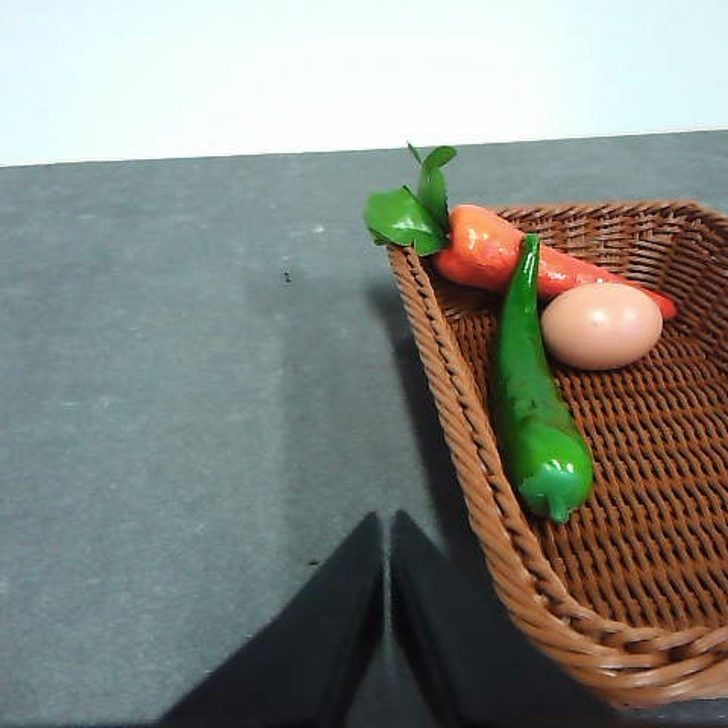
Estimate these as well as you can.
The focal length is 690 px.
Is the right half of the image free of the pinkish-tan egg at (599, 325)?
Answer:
no
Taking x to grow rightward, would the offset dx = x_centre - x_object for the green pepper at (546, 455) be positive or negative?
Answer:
negative
